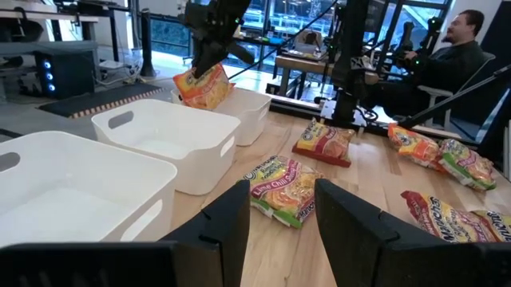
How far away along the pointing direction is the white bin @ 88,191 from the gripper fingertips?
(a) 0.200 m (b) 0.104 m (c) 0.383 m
(a) 0.200 m
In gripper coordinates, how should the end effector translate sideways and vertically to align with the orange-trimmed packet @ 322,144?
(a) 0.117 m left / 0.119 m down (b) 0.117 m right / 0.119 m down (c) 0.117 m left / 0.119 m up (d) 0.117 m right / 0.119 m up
(b) 0.117 m right / 0.119 m down
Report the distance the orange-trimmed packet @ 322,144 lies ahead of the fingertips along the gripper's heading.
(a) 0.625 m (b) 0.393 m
(b) 0.393 m
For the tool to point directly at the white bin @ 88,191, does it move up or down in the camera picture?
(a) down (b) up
(a) down
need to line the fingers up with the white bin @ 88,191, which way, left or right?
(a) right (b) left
(b) left
